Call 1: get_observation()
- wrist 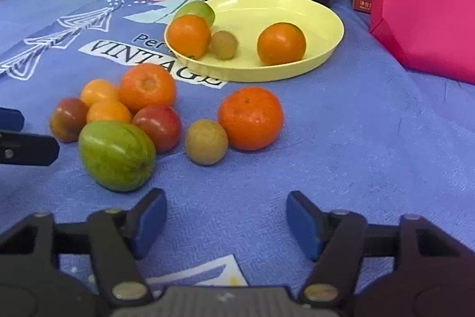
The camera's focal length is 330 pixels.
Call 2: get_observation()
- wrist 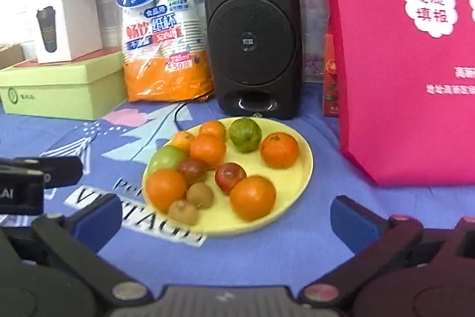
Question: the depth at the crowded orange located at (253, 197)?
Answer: Roughly 29.7 centimetres from the viewpoint.

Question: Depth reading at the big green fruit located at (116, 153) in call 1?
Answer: About 17.1 centimetres from the camera.

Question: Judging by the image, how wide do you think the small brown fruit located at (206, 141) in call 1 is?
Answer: Something like 2.7 centimetres.

